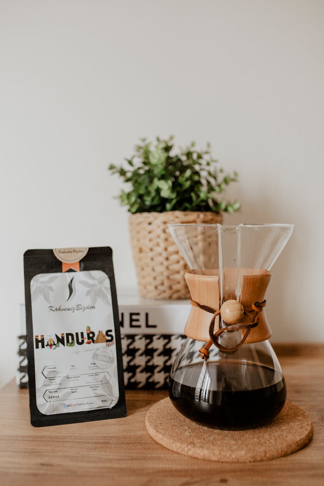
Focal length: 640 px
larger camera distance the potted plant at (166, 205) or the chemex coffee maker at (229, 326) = the potted plant
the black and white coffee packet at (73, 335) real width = 10.7 cm
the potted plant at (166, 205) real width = 16.3 cm
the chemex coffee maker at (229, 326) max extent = 21.5 cm
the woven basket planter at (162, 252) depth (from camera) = 87.2 cm
